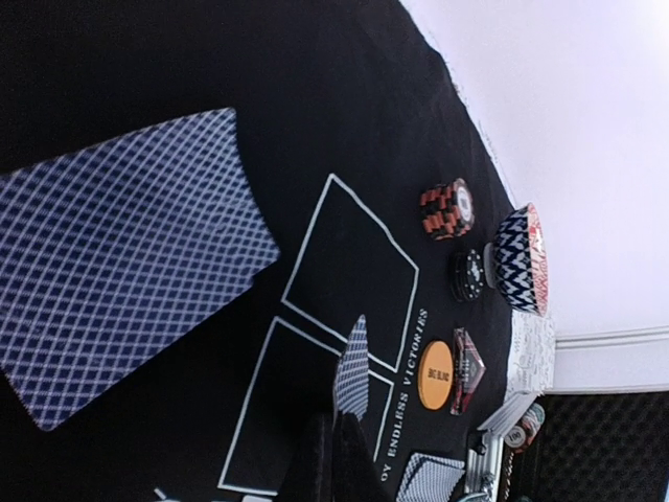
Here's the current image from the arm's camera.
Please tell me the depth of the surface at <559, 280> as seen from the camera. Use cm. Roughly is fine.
About 63 centimeters
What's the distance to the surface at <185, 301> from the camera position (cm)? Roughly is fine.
About 10 centimeters
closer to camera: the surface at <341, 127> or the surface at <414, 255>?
The surface at <341, 127>
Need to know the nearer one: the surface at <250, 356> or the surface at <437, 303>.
The surface at <250, 356>
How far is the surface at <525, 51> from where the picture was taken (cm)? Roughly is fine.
About 32 centimeters
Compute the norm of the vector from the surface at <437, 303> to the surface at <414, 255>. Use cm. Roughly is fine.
About 4 centimeters
